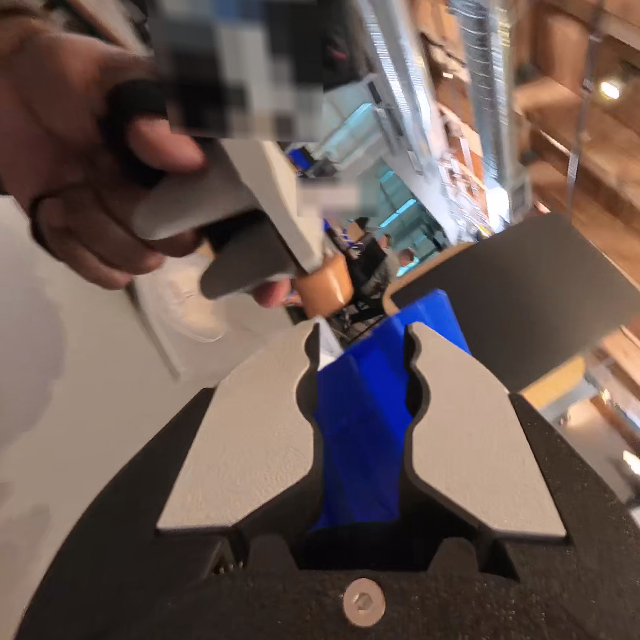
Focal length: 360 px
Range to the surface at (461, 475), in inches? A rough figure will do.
It's 3 in away.
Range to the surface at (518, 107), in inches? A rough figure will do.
It's 149 in away.
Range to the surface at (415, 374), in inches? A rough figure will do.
It's 4 in away.
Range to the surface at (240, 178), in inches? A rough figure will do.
It's 5 in away.
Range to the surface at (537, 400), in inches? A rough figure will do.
It's 22 in away.
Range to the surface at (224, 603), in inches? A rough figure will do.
It's 2 in away.
